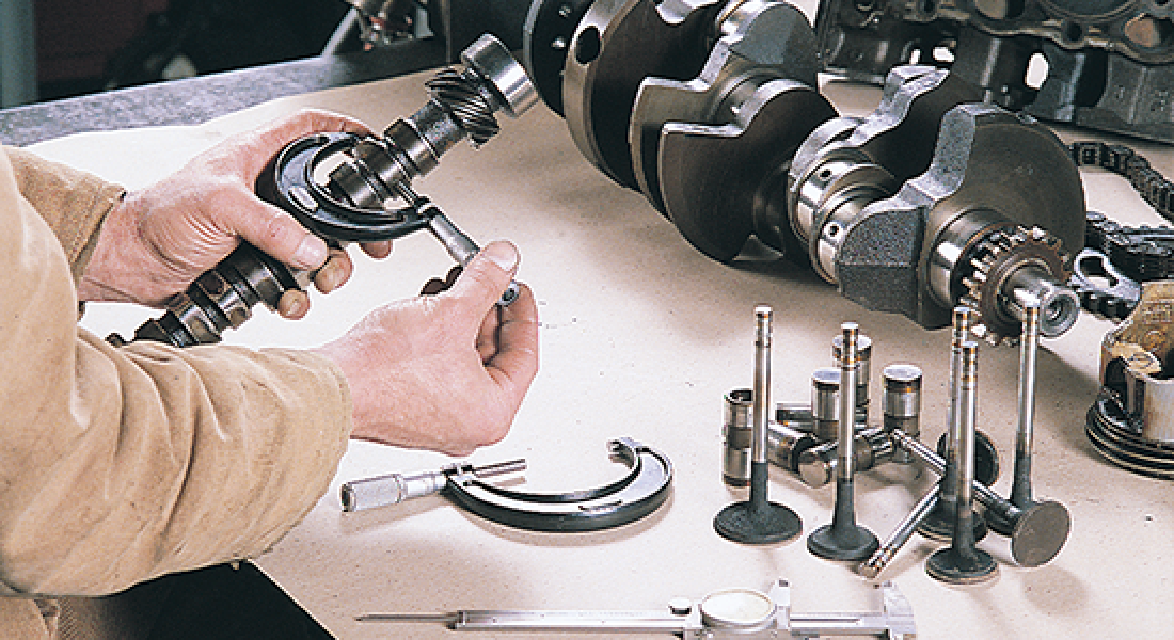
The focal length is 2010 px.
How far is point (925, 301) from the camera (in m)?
1.264
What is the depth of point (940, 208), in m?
1.234
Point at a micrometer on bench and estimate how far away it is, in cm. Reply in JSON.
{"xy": [532, 506], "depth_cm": 112.5}
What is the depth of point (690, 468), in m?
1.173
